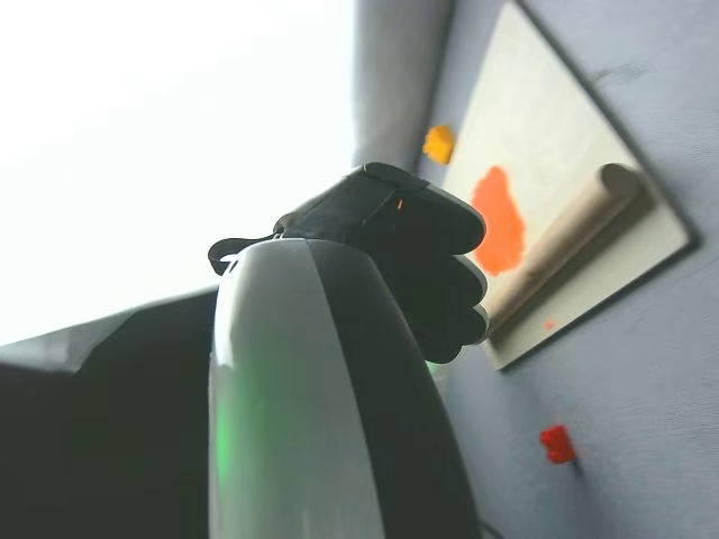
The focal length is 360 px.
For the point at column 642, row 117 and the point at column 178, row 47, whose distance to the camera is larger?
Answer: The point at column 178, row 47.
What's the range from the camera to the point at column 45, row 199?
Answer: ~36.9 cm.
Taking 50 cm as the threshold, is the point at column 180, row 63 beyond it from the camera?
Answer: No.
